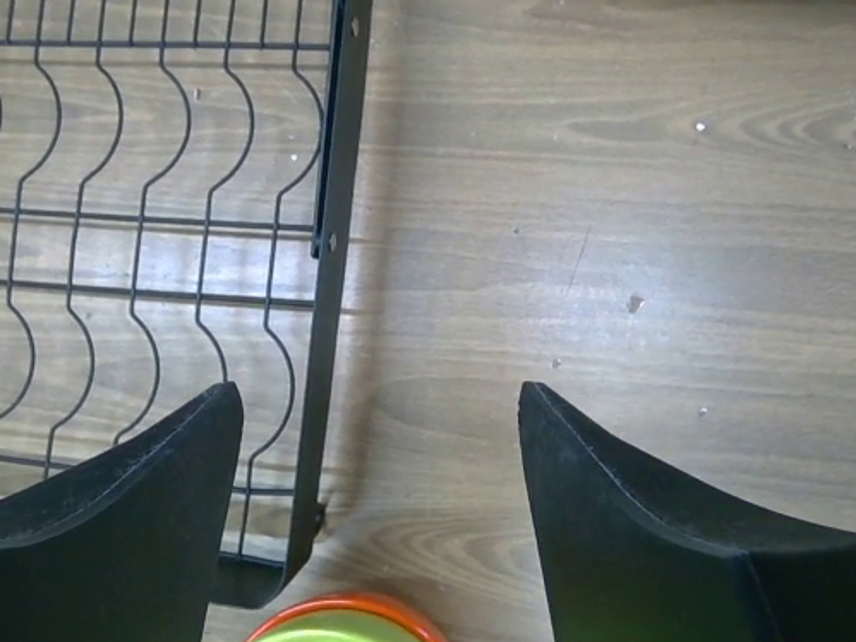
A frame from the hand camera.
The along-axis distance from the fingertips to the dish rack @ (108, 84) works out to 25.3 cm.
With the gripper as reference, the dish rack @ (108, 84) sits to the left.
